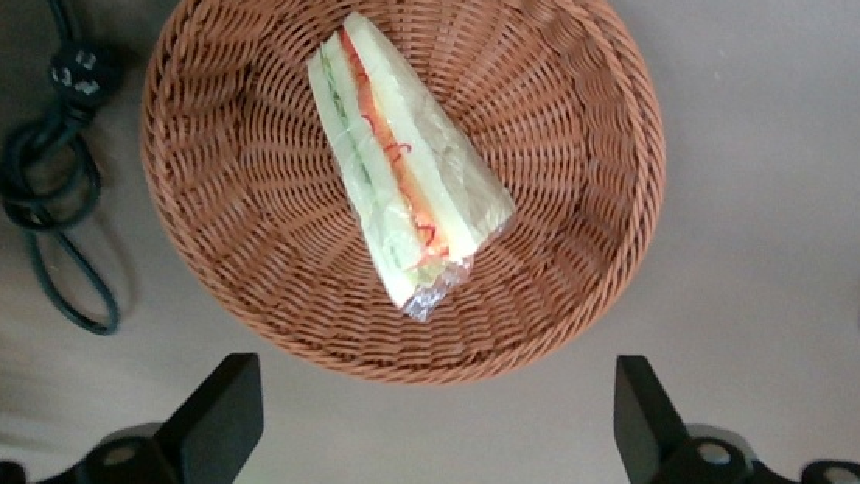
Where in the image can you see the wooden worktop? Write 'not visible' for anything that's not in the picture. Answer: not visible
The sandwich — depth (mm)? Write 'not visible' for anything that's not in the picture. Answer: That's 291 mm.
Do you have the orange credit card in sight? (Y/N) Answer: N.
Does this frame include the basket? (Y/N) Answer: Y.
